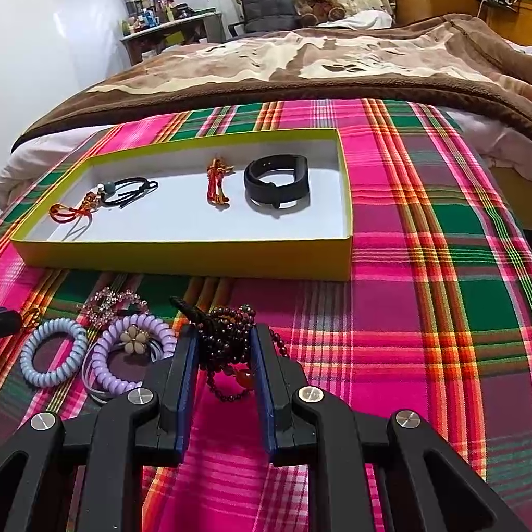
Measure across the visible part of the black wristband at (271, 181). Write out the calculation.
Real size ≈ 5.0 cm
Edges: (244, 183), (308, 179)
Apparent size = √((308 - 244)² + (183 - 179)²) = 64 px
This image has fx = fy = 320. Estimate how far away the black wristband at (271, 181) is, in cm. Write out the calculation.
Distance = focal length × real size / apparent size = 320 × 5.0 / 64 = 25.0 cm
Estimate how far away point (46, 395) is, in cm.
16.2
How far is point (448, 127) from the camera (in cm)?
28.2
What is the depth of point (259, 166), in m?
0.277
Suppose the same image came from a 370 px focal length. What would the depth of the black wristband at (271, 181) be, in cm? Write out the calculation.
Distance = focal length × real size / apparent size = 370 × 5.0 / 64 = 28.9 cm
